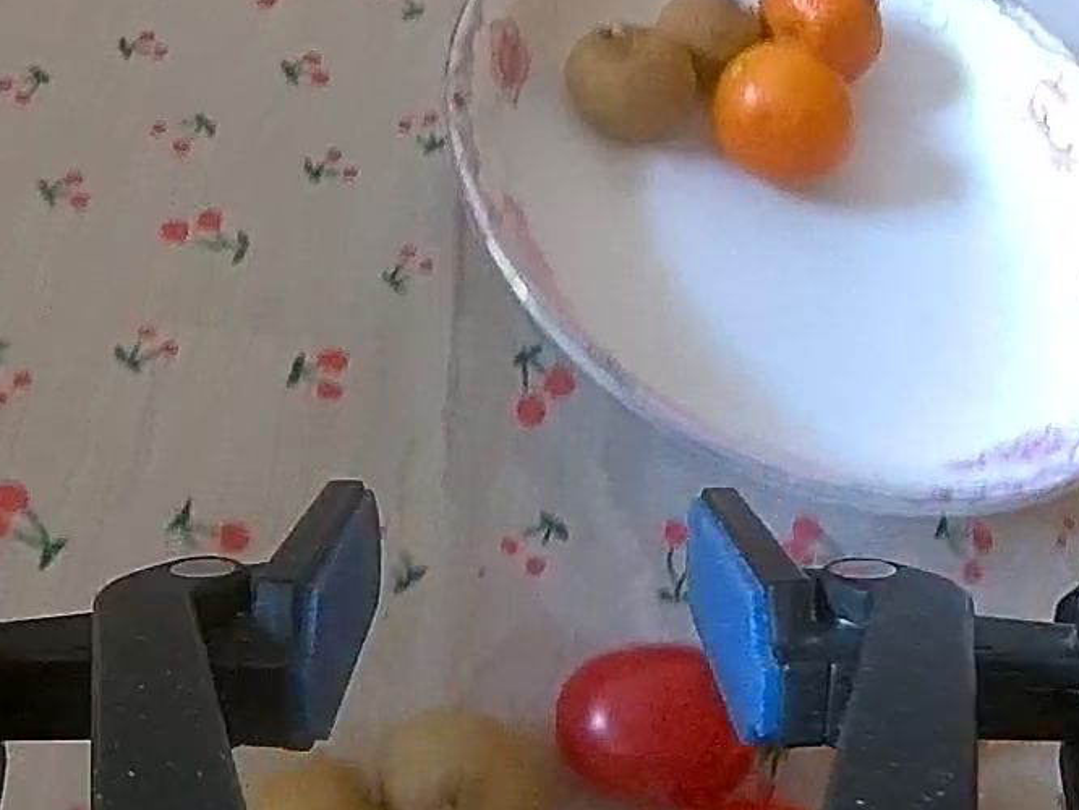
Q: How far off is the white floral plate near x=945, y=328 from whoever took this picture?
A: 282 mm
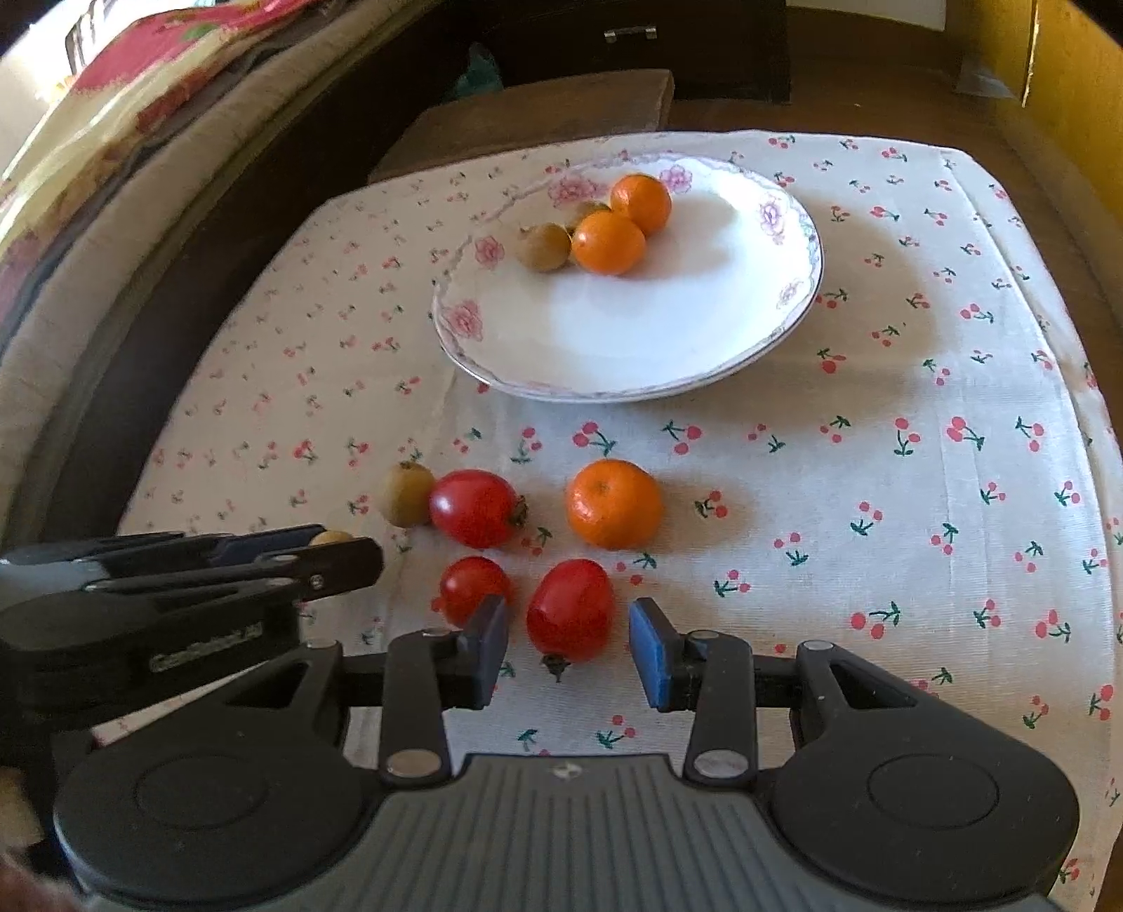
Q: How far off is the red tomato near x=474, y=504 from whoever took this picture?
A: 193 mm
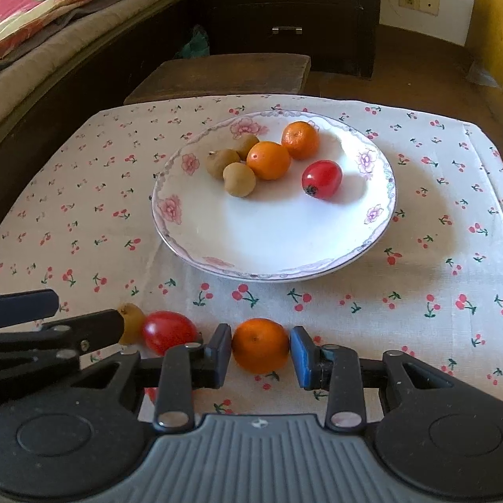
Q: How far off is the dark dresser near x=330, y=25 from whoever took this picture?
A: 650 mm
